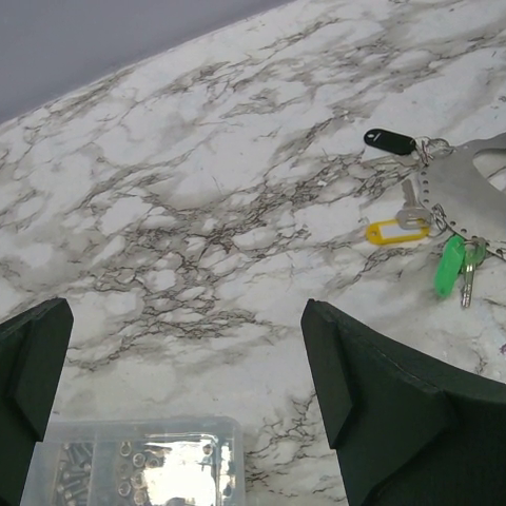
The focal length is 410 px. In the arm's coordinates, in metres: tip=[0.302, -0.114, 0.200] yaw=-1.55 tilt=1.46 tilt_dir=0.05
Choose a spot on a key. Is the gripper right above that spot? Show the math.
Key: at (477, 248)
Going straight down, the gripper lands at: (260, 419)
Offset right in the picture ~ 0.176 m
Offset up in the picture ~ 0.111 m
Picture right, in the arm's axes = (cos(yaw), sin(yaw)) = (cos(-1.55), sin(-1.55)) = (0.021, -1.000)
Picture up, in the arm's axes = (-sin(yaw), cos(yaw)) = (1.000, 0.021)
Move = offset right * picture right + offset up * picture up = 0.176 * (0.021, -1.000) + 0.111 * (1.000, 0.021) = (0.115, -0.174) m
Target = tip + move = (0.302, -0.114) + (0.115, -0.174) = (0.417, -0.288) m
Length of the move = sqrt(0.115**2 + (-0.174)**2) = 0.209 m
Lined up (within 0.02 m)? 0.209 >= 0.02, so no
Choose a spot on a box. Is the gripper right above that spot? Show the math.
Box: at (178, 461)
Going straight down, the gripper lands at: (260, 419)
Offset right in the picture ~ -0.051 m
Offset up in the picture ~ -0.030 m
Picture right, in the arm's axes = (cos(yaw), sin(yaw)) = (cos(-1.55), sin(-1.55)) = (0.021, -1.000)
Picture up, in the arm's axes = (-sin(yaw), cos(yaw)) = (1.000, 0.021)
Move = offset right * picture right + offset up * picture up = -0.051 * (0.021, -1.000) + (-0.030) * (1.000, 0.021) = (-0.031, 0.050) m
Target = tip + move = (0.302, -0.114) + (-0.031, 0.050) = (0.271, -0.064) m
Length of the move = sqrt((-0.031)**2 + 0.050**2) = 0.059 m
Lined up (within 0.02 m)? 0.059 >= 0.02, so no
